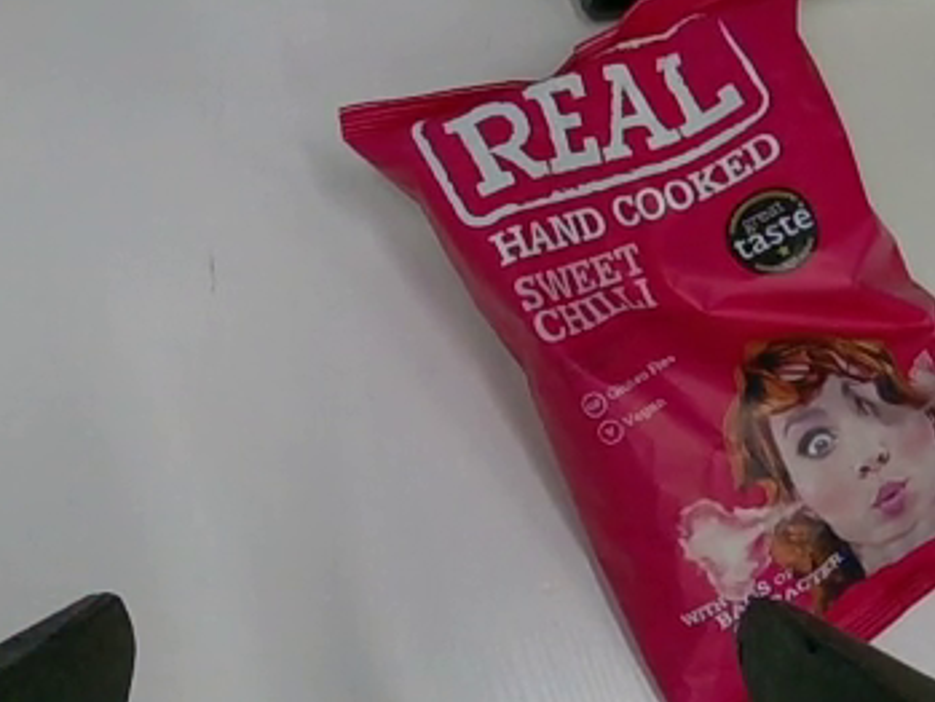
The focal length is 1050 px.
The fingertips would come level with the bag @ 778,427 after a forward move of 6.4 inches.
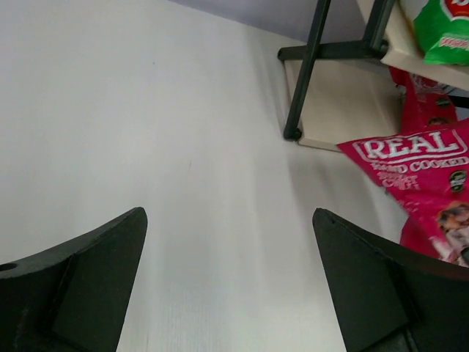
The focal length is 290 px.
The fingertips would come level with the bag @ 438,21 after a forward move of 11.4 inches.
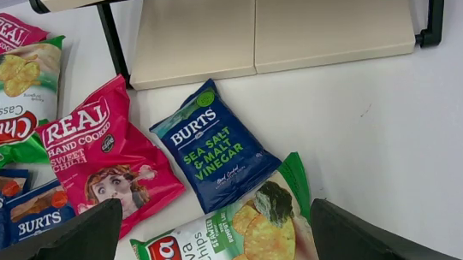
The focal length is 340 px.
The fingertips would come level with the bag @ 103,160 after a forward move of 10.9 inches.
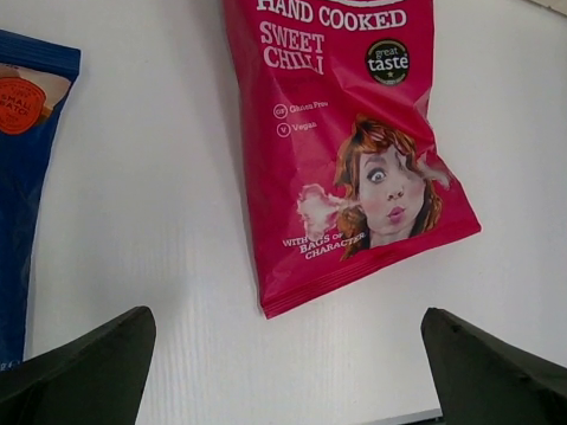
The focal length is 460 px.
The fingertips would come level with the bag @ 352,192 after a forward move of 5.8 inches.
